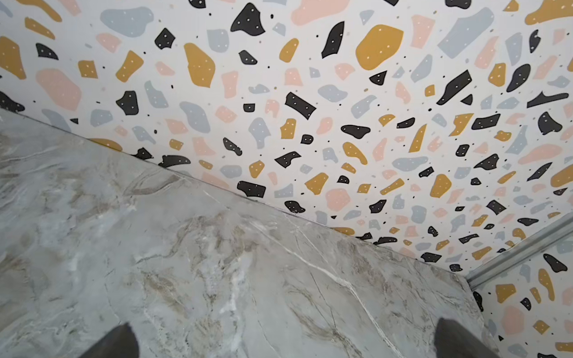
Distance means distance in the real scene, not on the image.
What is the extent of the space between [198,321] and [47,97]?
0.37m

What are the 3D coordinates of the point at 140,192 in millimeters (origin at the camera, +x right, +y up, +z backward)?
(-222, -20, -460)

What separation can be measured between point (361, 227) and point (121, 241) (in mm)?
479

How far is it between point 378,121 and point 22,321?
51.1 centimetres

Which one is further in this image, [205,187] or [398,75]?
[205,187]

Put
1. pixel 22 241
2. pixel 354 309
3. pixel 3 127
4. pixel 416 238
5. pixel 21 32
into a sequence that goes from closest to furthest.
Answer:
pixel 22 241 < pixel 21 32 < pixel 3 127 < pixel 354 309 < pixel 416 238

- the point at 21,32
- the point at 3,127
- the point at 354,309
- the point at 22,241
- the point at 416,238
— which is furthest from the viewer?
the point at 416,238

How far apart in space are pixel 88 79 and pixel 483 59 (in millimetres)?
572

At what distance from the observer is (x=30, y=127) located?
16.98 inches

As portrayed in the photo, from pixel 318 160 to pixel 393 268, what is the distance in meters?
0.30

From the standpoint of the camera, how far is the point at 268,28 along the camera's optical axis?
0.39 meters

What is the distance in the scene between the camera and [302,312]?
1.562 feet

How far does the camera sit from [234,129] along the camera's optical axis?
1.628 feet

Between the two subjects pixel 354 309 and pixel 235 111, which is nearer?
pixel 235 111

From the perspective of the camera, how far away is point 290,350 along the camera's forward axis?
0.43 metres

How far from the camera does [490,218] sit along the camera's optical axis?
68.0 centimetres

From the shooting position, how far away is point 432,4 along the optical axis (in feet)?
1.26

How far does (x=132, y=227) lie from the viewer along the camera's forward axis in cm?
41.9

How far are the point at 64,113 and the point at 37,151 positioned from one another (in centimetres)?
7.2

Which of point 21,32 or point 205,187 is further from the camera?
point 205,187

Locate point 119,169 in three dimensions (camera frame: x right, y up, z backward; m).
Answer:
(-0.258, 0.014, -0.465)

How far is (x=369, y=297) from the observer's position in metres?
0.57

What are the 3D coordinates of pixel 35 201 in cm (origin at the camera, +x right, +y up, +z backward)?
(-31.3, -2.6, -37.7)
